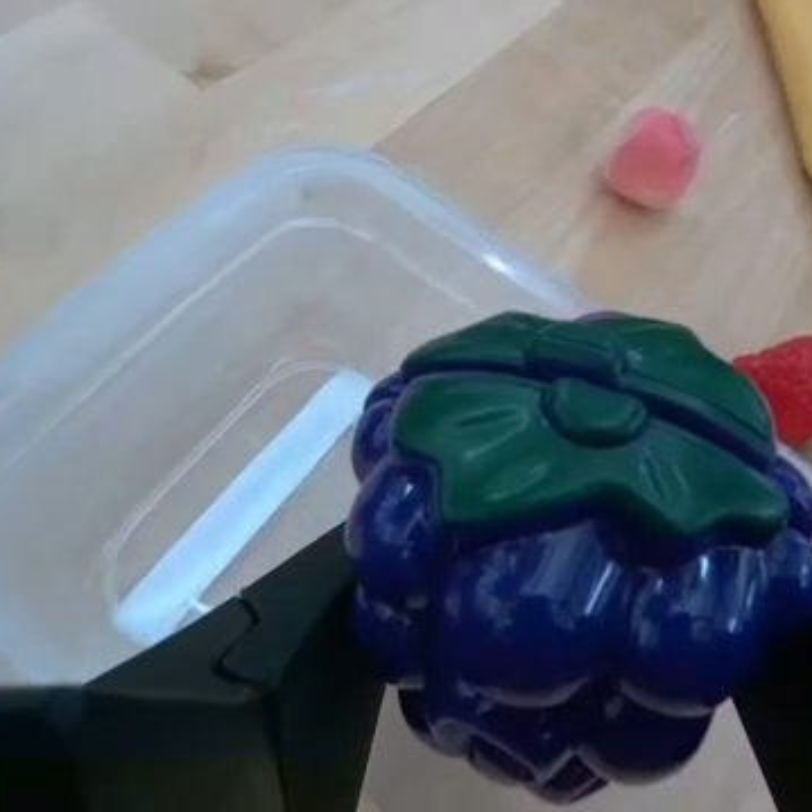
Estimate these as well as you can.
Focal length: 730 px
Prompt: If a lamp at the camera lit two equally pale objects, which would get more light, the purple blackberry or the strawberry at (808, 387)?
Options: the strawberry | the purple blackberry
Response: the purple blackberry

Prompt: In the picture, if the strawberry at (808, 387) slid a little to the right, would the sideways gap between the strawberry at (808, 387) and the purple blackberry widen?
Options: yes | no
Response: yes

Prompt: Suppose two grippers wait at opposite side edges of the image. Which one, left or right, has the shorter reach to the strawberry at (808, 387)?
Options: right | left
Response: right

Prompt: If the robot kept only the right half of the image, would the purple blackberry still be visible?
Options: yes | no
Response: yes

